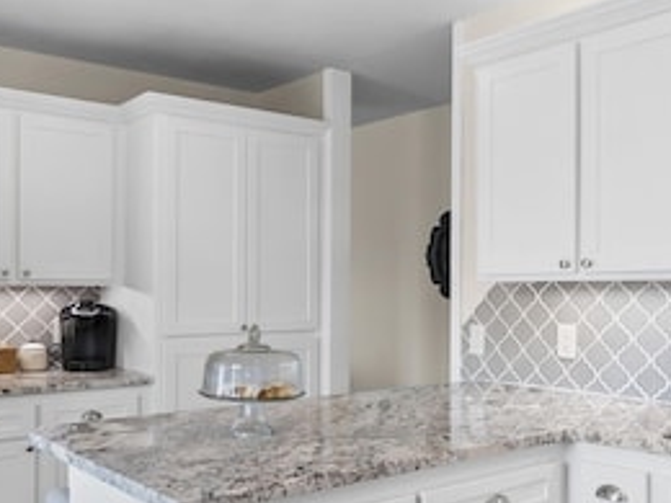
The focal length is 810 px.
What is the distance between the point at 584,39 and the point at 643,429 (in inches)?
49.4

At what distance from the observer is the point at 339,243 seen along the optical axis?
4358 millimetres

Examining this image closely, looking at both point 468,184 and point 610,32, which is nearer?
point 610,32

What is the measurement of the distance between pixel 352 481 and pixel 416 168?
13.6ft

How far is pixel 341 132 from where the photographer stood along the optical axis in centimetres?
441

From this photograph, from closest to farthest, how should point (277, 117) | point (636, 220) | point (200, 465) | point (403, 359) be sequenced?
point (200, 465)
point (636, 220)
point (277, 117)
point (403, 359)

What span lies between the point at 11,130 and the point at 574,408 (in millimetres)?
2682

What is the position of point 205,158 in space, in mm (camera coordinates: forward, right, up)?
(3906, -617, 432)

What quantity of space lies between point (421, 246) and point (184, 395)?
2.29 metres

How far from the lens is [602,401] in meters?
2.66

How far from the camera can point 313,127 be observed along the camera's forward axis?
4301mm

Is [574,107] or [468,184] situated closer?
[574,107]

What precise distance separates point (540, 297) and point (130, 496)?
189cm

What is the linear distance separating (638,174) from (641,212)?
4.6 inches

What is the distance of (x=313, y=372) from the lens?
4.27 meters

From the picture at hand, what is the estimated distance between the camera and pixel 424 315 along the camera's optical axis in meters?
5.51

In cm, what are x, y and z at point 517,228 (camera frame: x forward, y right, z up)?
(281, 64, 8)

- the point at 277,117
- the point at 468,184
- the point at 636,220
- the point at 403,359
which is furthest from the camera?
the point at 403,359

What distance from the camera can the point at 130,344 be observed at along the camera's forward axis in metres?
3.86

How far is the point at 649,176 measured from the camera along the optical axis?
242 cm

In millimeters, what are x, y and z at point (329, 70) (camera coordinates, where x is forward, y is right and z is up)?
(4379, -30, 947)

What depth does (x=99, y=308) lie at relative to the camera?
385 centimetres

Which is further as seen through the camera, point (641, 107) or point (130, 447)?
point (641, 107)
